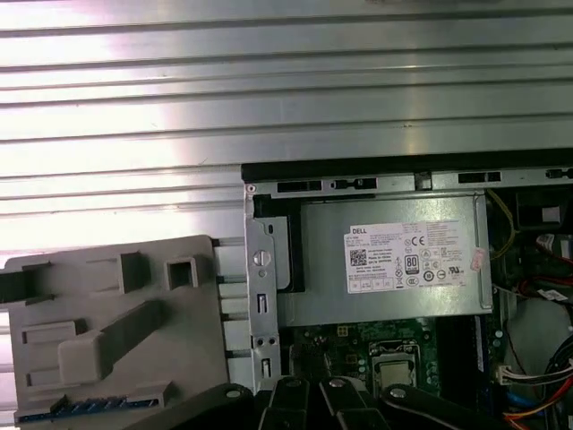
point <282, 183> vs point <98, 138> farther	point <98, 138>
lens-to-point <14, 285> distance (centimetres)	35
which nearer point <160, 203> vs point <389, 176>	point <389, 176>
